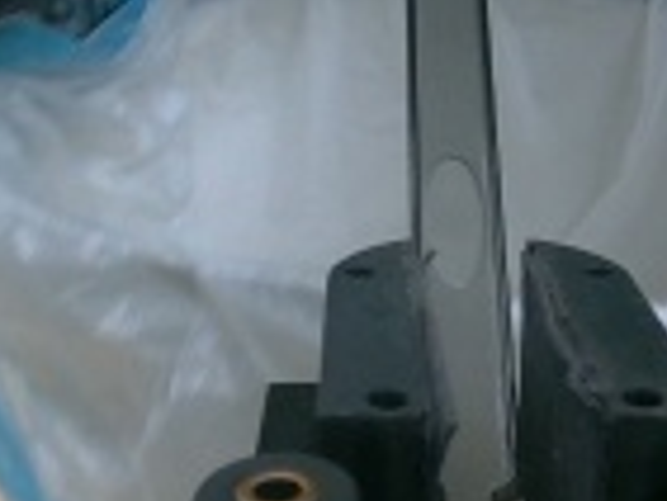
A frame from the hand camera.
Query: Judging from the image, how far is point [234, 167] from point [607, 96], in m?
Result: 0.127 m
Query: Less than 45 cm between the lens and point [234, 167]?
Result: yes
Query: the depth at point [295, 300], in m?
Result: 0.175 m
